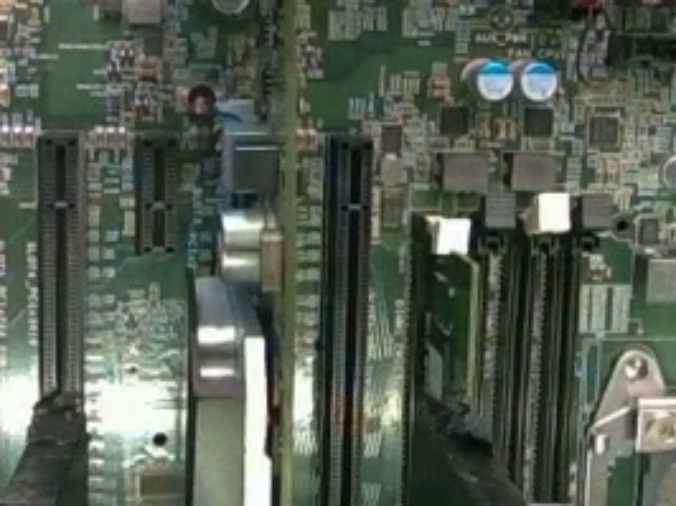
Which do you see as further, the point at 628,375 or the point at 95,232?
the point at 628,375

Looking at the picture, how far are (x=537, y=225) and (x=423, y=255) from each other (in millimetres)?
25

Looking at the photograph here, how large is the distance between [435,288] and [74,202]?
0.078 meters

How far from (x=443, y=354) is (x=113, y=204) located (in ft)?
0.249

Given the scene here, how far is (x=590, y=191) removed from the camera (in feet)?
0.754

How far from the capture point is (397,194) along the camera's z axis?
0.733 ft

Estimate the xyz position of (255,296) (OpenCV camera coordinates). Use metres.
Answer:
(-0.014, 0.007, 0.167)

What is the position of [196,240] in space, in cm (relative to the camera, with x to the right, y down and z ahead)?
(-3.1, -0.3, 21.8)

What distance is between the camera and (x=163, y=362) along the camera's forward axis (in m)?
0.223

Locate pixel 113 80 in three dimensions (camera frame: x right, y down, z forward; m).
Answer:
(-0.048, -0.037, 0.208)

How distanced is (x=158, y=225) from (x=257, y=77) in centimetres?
3.8

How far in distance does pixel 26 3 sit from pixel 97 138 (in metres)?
0.032

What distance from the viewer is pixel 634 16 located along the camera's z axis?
0.729 ft

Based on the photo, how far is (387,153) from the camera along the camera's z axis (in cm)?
22.1

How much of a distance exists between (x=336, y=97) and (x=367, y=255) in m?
0.035

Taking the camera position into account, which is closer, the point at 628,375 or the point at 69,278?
the point at 69,278

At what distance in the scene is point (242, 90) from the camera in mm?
213

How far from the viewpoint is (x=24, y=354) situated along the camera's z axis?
0.713ft

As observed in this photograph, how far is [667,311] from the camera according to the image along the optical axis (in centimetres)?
23.9

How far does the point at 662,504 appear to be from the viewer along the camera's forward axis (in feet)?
0.813
